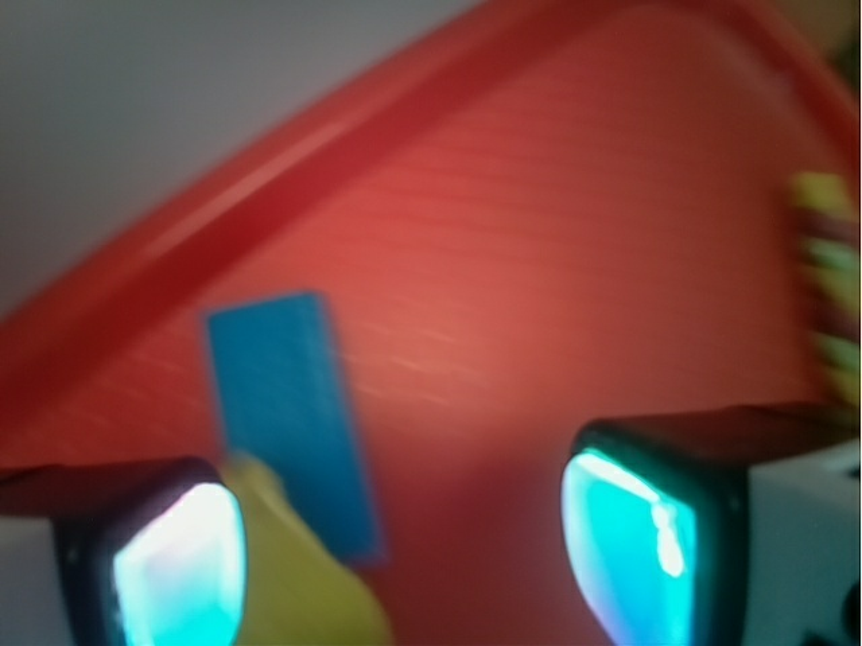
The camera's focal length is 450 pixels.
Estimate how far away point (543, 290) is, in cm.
11.9
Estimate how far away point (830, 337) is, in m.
0.12
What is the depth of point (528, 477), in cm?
11.1
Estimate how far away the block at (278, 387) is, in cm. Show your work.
Actual size ~ 5.5 cm
Edges: (257, 303), (314, 529)
Size in the image = sqrt((314 - 257)**2 + (529 - 303)**2) = 233 px
Depth = focal length * actual size / size in the image = 450 * 5.5 / 233 = 10.6 cm
